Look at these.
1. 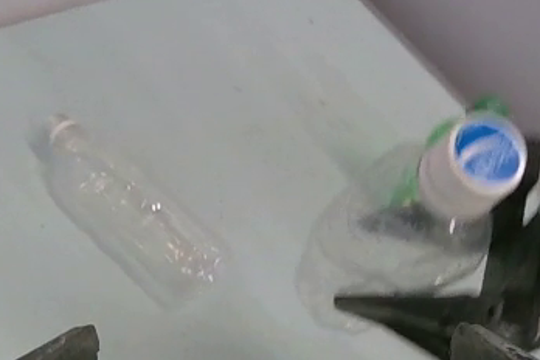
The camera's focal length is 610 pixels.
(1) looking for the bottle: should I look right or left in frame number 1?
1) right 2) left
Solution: 2) left
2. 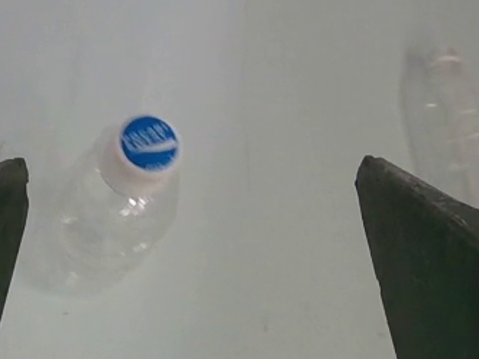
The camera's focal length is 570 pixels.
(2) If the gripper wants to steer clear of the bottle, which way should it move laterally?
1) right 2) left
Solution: 1) right
